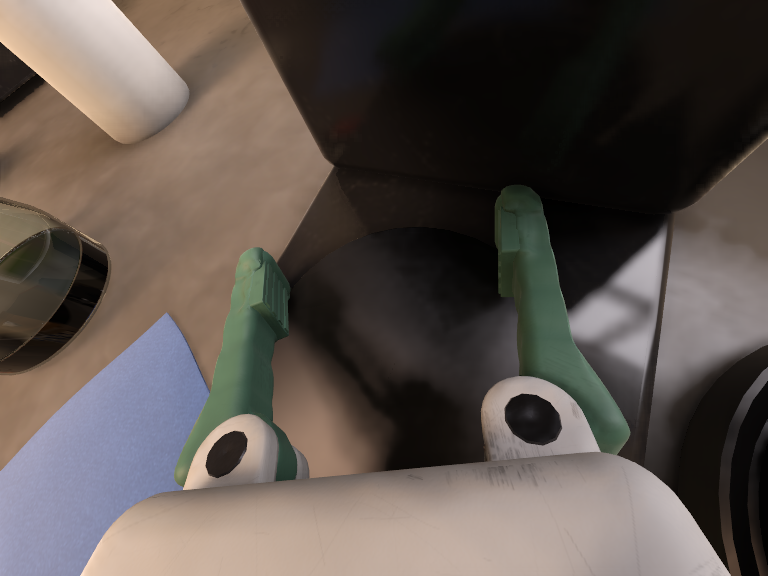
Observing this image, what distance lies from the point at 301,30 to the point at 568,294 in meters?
0.14

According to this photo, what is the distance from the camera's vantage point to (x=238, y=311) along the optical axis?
0.348ft

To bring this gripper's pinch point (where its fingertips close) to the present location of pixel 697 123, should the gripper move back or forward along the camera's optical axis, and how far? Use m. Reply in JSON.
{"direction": "back", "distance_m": 0.052}

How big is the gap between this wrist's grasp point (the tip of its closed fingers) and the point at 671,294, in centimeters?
14.4

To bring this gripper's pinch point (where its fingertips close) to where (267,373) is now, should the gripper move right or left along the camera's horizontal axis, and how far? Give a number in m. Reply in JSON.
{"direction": "left", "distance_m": 0.038}

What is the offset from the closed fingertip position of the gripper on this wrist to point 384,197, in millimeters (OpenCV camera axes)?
(1, -31, 28)

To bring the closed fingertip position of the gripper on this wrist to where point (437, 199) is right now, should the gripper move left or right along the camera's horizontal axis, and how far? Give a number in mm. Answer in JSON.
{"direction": "right", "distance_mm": 30}

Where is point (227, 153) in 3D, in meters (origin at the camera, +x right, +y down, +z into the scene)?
(-0.154, -0.132, 0.280)

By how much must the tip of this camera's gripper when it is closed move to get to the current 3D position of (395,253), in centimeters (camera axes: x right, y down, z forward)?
(0.7, 0.3, 0.7)

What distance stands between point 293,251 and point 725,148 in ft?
0.57

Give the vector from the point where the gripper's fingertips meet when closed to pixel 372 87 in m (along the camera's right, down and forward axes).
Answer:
(-0.003, -0.059, -0.021)

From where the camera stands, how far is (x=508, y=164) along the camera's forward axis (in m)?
0.12

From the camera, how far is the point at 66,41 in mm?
253

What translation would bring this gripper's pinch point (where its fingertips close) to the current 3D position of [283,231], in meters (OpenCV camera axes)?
(-0.076, -0.023, 0.086)

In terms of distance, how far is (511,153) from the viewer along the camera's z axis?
115mm

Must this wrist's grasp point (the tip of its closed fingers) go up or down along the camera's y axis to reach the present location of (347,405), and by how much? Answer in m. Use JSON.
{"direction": "down", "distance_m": 0.069}

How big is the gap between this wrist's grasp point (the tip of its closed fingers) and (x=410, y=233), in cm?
1.9

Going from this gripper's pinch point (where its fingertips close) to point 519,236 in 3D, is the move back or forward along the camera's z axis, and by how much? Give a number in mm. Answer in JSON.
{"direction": "back", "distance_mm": 39}

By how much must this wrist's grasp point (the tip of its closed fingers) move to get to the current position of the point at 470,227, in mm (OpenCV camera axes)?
(44, -9, 7)

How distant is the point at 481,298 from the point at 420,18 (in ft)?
0.32
